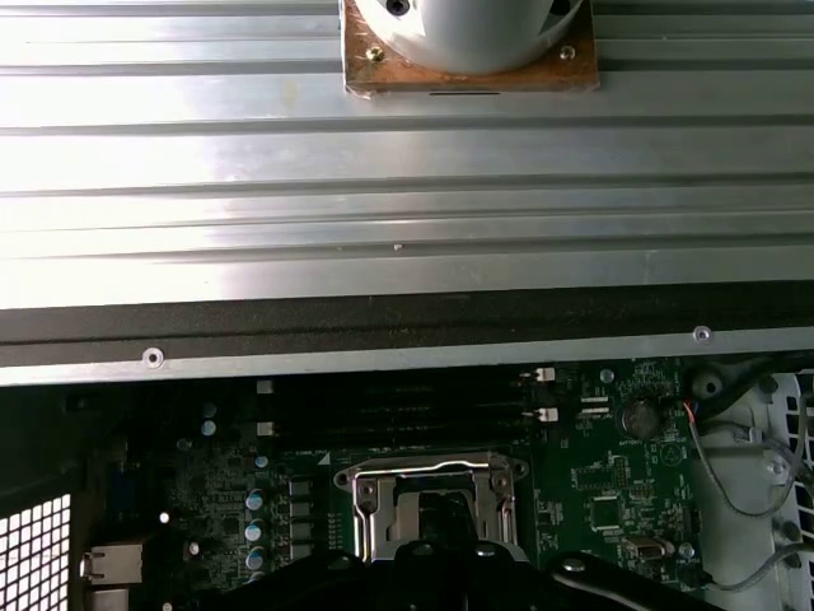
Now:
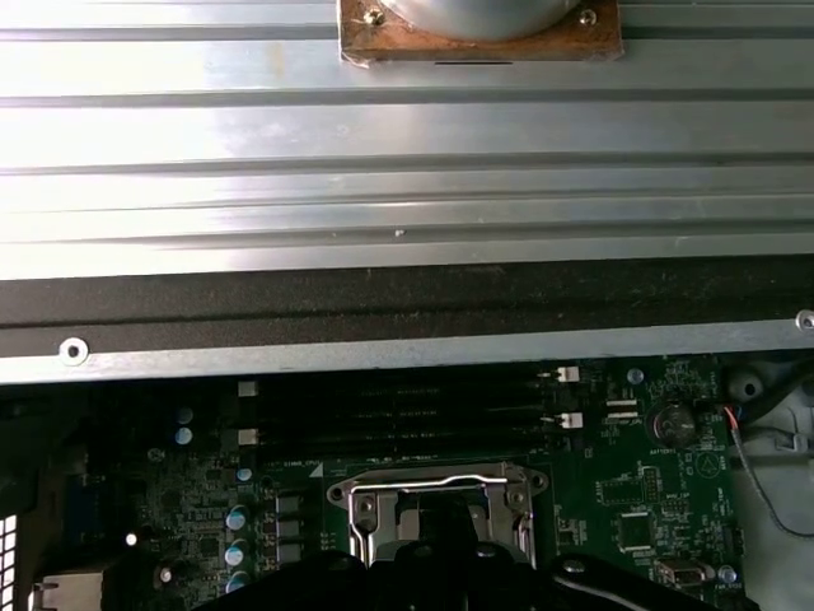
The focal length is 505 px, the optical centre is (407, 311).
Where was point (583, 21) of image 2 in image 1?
[563, 56]
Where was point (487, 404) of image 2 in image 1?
[475, 400]
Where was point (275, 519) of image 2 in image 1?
[288, 501]
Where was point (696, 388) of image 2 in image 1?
[661, 387]
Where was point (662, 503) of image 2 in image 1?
[629, 488]
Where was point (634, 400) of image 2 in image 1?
[605, 397]
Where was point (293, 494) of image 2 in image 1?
[304, 479]
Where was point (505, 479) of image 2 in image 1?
[488, 464]
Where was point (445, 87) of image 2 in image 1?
[439, 115]
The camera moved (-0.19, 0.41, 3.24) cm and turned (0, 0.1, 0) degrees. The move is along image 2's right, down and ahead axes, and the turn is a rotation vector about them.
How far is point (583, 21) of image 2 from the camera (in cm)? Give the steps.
Match in image 1: (563, 56)
Lens distortion: small
Corrected for the turn = (563, 56) rotated by (0, -0.1, 0) degrees = (562, 56)
Disparity in y = 56 - 21 = 35 px
Pixels from centre = 56 - 311 = -255 px
Depth = (focal length * move down - pixels from centre * move ahead) / disparity = (505 * 0.41 - (-255) * 3.24) / 35 = (207.05 - (-826.2)) / 35 = 1033.25 / 35 = 29.5 cm
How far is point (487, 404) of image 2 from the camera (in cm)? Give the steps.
Match in image 1: (475, 400)
Lens distortion: small
Corrected for the turn = (475, 400) rotated by (0, -0.1, 0) degrees = (474, 400)
Disparity in x = 474 - 487 = -13 px
Pixels from centre = 474 - 407 = 67 px
Depth = (focal length * move right - pixels from centre * move ahead) / disparity = (505 * (-0.19) - 67 * 3.24) / (-13) = (-95.95 - 217.08) / (-13) = -313.03 / (-13) = 24.1 cm
